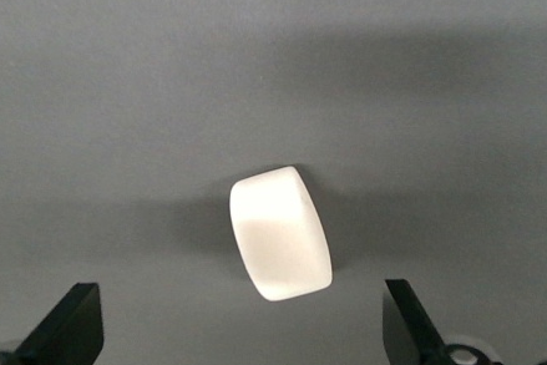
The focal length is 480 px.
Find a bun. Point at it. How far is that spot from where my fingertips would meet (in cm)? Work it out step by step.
Where the fingertips would meet: pixel (243, 312), depth ~ 16.4 cm
Bun: pixel (282, 234), depth ~ 22.1 cm
Ahead = object depth - fingertip depth = 22.1 - 16.4 = 5.7 cm
Right of the fingertips ~ 1.4 cm
Down from the fingertips ~ -1.4 cm
Distance = sqrt(ahead**2 + right**2 + down**2) = sqrt(5.7**2 + 1.4**2 + (-1.4)**2) = 6.0 cm
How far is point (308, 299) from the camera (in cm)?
25.9
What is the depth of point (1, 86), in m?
0.232
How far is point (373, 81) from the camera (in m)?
0.223
